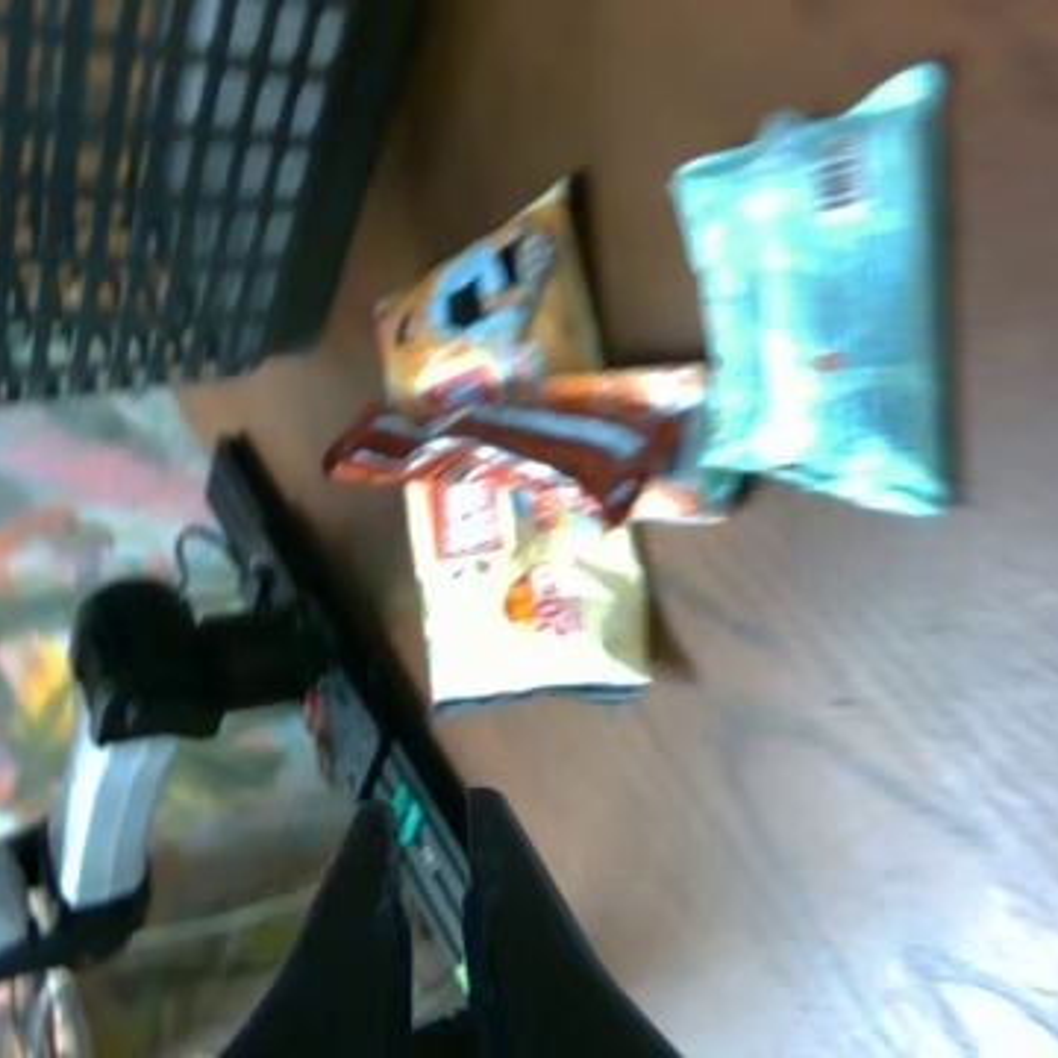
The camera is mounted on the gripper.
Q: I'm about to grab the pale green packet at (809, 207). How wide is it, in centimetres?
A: 7.6 centimetres
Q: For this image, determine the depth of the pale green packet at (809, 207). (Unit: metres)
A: 0.293 metres
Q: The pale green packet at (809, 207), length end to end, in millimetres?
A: 117 millimetres
